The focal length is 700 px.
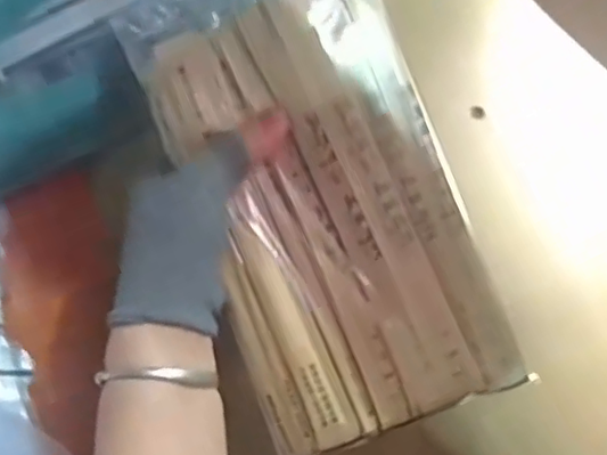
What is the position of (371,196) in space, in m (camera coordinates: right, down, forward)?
(0.035, -0.016, 0.363)

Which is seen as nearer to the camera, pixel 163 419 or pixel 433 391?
pixel 163 419

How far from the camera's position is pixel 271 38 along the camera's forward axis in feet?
1.21

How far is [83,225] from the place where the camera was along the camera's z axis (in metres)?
0.49

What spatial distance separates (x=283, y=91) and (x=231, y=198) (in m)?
0.06

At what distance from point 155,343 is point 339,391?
3.98 inches

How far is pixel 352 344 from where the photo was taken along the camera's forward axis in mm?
368

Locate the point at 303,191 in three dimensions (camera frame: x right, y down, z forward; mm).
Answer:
(0, -19, 372)

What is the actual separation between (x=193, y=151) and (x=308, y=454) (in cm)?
17.4

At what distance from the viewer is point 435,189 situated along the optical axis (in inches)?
14.73

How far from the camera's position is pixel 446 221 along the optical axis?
37.4cm

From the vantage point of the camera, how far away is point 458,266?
372mm

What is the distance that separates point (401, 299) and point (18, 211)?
0.26 meters

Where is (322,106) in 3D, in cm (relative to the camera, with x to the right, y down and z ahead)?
(1.0, -6.2, 36.4)

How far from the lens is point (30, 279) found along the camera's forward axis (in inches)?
18.27

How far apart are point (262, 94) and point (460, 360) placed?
0.18 m

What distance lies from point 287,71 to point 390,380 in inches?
6.76

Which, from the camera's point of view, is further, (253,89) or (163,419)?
(253,89)

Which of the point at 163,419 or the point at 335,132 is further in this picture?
the point at 335,132

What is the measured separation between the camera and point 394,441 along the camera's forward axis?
0.45m

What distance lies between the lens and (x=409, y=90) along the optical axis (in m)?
0.38
